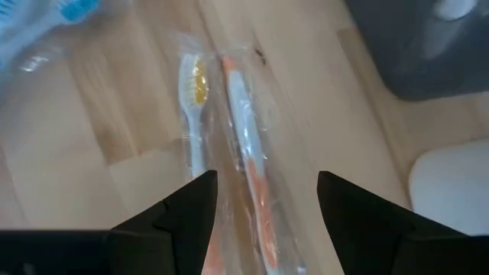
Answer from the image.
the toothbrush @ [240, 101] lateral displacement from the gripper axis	Left 1.3cm
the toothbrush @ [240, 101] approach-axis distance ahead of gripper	4.5cm
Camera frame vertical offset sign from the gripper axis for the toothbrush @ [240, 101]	Up
